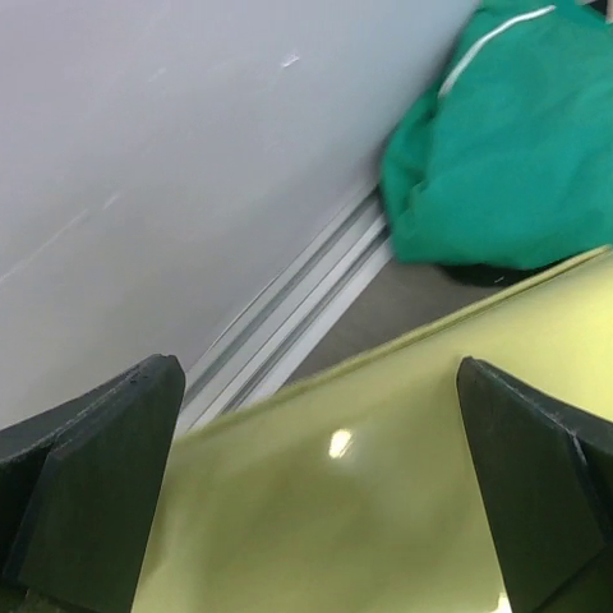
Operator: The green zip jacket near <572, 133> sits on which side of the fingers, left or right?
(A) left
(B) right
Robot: (B) right
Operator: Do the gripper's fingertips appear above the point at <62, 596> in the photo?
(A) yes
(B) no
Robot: (A) yes
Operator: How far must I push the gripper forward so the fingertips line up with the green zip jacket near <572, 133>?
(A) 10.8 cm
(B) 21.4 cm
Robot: (B) 21.4 cm
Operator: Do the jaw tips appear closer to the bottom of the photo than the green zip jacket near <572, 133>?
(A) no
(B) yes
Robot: (B) yes
